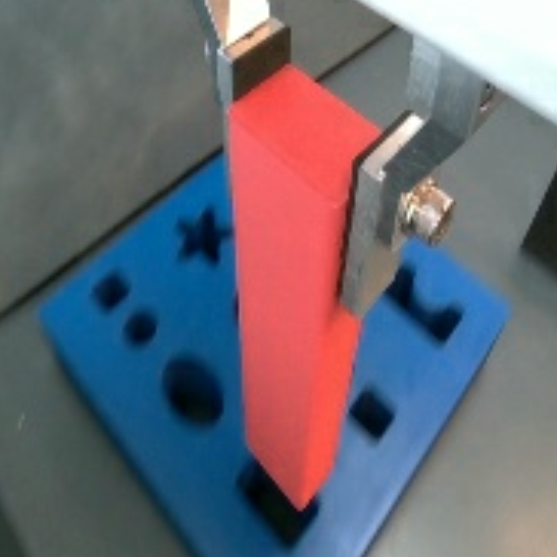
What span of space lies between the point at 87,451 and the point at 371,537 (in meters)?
0.194

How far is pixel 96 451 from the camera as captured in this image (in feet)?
1.046

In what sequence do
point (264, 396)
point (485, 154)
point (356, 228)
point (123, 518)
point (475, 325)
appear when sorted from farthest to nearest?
point (485, 154) > point (475, 325) > point (123, 518) > point (264, 396) > point (356, 228)

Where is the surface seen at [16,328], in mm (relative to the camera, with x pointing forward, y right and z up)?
(366, -203, -29)

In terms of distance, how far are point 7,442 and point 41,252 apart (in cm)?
11.7

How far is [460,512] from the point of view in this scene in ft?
1.001

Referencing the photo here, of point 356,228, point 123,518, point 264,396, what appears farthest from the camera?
point 123,518

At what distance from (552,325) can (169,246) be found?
304mm

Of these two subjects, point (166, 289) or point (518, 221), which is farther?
point (518, 221)

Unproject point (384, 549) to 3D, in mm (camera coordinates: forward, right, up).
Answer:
(292, 66, -128)

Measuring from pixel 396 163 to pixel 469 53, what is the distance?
3.5 cm

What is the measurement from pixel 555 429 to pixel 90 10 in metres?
0.434

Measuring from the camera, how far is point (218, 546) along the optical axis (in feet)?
0.799

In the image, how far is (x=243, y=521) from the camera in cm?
25.1

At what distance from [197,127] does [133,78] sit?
6.5 cm

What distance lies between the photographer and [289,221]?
0.436 ft

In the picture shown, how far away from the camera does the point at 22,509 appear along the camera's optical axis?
0.979 feet

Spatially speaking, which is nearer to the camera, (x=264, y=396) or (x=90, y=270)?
(x=264, y=396)

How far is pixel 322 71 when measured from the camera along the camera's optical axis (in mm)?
536

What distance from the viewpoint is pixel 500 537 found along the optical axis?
29.8 centimetres

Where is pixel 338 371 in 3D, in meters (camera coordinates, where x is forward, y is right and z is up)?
(0.173, 0.022, -0.026)

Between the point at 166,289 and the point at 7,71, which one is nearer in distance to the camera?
the point at 166,289

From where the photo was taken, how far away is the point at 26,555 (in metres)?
0.283
